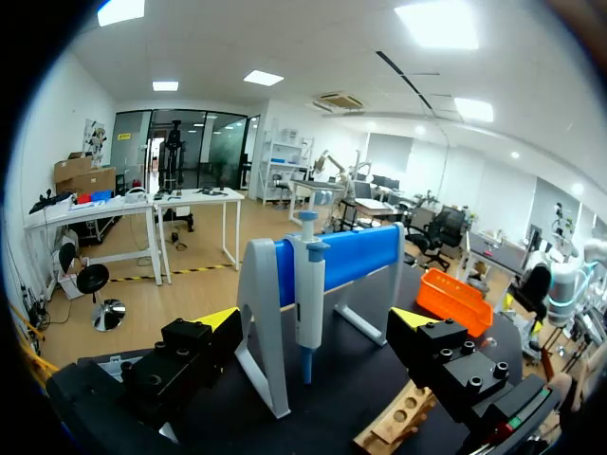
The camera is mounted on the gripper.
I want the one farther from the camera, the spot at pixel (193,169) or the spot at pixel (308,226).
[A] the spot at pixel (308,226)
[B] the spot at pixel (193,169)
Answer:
B
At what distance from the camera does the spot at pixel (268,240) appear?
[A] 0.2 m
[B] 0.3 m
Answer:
A
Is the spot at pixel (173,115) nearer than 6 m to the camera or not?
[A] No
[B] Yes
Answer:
B
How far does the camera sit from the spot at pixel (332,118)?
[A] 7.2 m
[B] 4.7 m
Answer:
B
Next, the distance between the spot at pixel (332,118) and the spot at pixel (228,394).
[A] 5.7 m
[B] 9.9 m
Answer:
A
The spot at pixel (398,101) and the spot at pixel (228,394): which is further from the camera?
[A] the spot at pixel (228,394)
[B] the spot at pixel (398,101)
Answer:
B
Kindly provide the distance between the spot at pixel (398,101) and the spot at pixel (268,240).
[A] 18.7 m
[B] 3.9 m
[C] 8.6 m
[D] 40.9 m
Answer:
B
